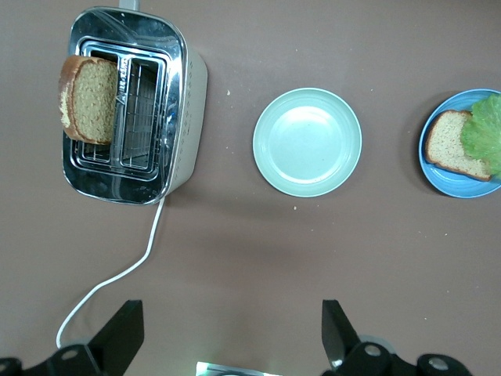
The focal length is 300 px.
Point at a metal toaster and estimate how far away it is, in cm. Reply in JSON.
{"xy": [149, 160], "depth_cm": 40.8}
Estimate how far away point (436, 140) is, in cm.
55.3
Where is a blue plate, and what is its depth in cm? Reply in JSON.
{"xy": [455, 184], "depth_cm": 57.9}
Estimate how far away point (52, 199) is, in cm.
61.4
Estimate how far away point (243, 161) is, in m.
0.591
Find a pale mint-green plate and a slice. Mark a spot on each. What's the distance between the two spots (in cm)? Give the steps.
Pale mint-green plate: pixel (307, 144), depth ≈ 57.5 cm
Slice: pixel (88, 80), depth ≈ 36.3 cm
Offset in the image plane ≈ 30.5 cm
Depth offset = 57.5 - 36.3 = 21.2 cm
Total distance = sqrt(offset in the image plane^2 + depth offset^2) = sqrt(30.5^2 + 21.2^2) = 37.1 cm
